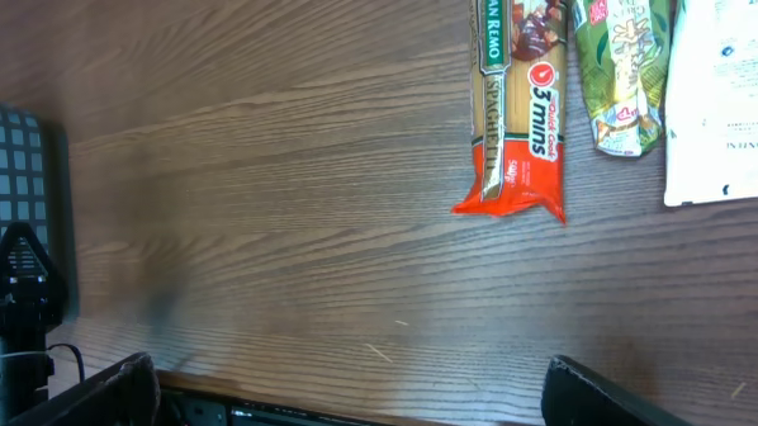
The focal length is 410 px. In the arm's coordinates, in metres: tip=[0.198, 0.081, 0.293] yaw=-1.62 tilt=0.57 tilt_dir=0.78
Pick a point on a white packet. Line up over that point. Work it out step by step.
White packet: pixel (711, 96)
Where the gripper would land: (496, 250)
Offset right in the picture: about 0.139 m
Offset up in the picture: about 0.113 m
Picture right, in the arm's axes = (cos(yaw), sin(yaw)) = (cos(-1.62), sin(-1.62)) = (-0.049, -0.999)
Picture up, in the arm's axes = (-sin(yaw), cos(yaw)) = (0.999, -0.049)
Move = offset right * picture right + offset up * picture up = 0.139 * (-0.049, -0.999) + 0.113 * (0.999, -0.049) = (0.106, -0.144) m
Target = tip + move = (0.198, 0.081) + (0.106, -0.144) = (0.304, -0.063) m
Distance to move = sqrt(0.106^2 + (-0.144)^2) = 0.179 m
Lined up already (within 0.02 m)? 0.179 >= 0.02, so no
